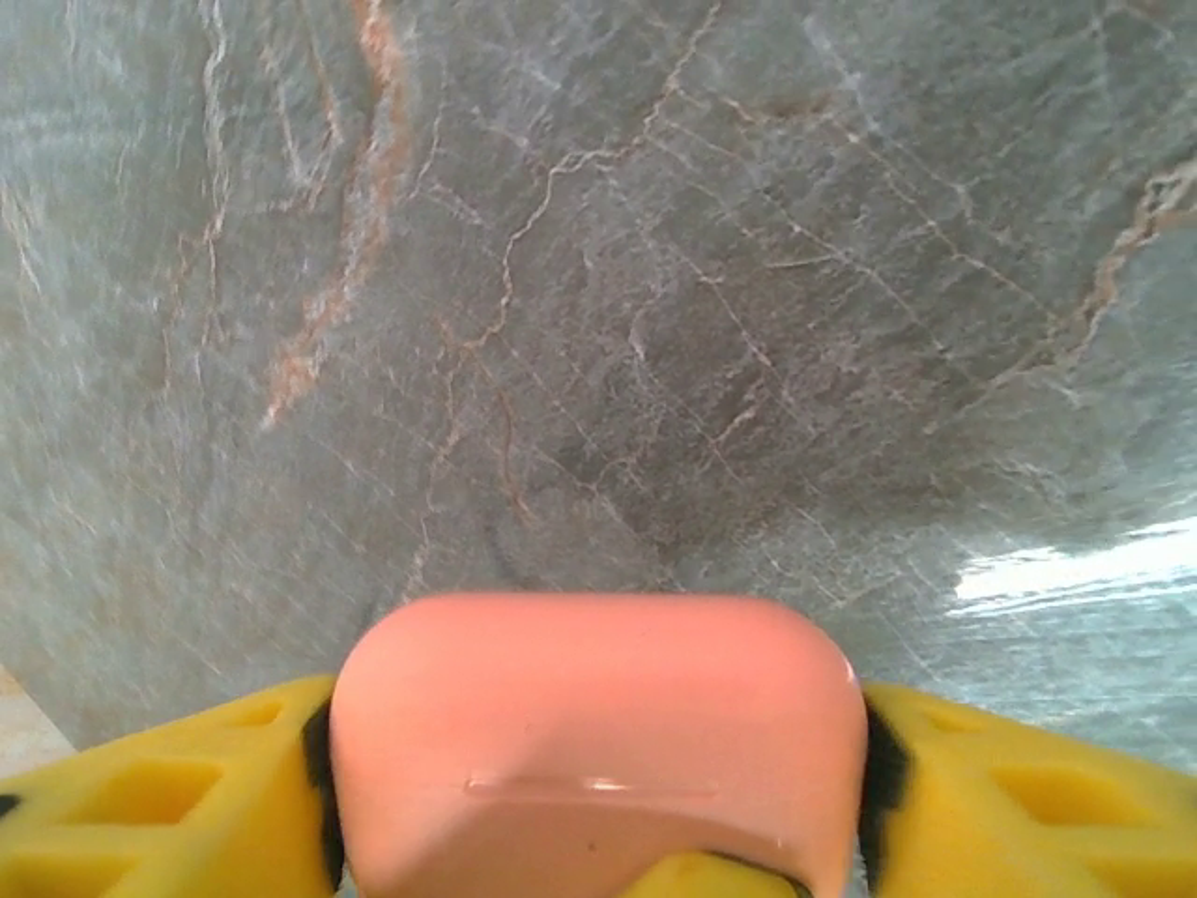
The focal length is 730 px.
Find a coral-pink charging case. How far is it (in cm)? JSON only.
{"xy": [533, 747], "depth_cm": 7.1}
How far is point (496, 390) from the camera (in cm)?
13.4
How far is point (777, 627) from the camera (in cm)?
7.4
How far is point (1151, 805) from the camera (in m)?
0.065
